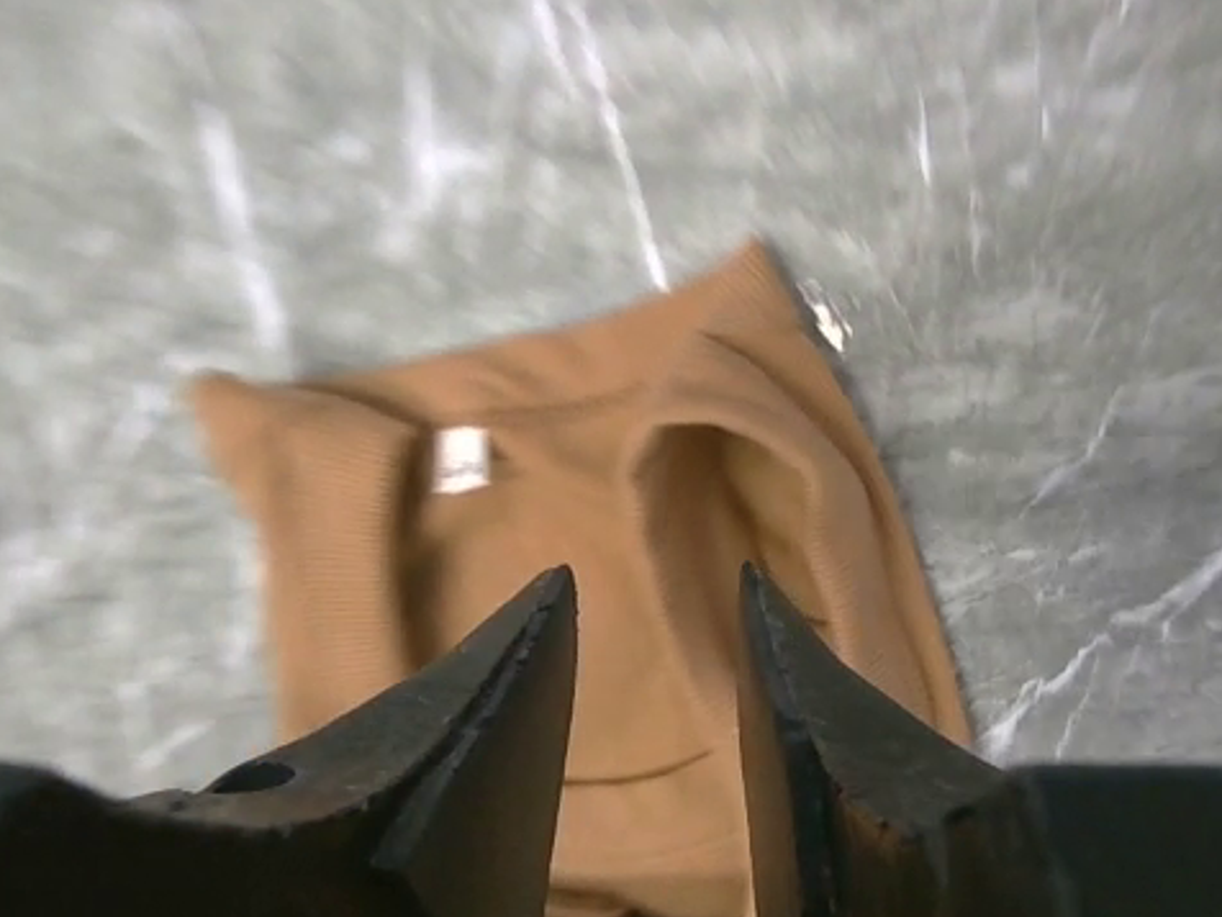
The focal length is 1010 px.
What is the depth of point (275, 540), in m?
0.253
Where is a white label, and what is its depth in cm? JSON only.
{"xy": [458, 445], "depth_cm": 25.2}
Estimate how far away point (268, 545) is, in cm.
25.4
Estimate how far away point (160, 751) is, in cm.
30.0
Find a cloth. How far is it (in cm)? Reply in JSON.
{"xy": [676, 437], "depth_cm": 21.8}
